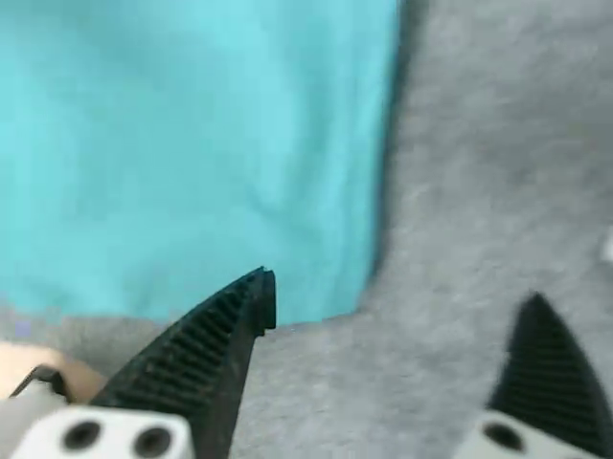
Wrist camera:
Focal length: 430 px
real distance the surface at (105, 160) to the surface at (395, 118): 5.1 inches
the surface at (105, 160) camera distance: 7.7 inches
est. distance the surface at (23, 313) to the surface at (20, 124): 4.0 inches
the surface at (20, 124) camera depth: 7.7 inches
the surface at (395, 118) distance from viewpoint: 6.9 inches
camera-to-surface at (158, 212) distance: 8.0 inches
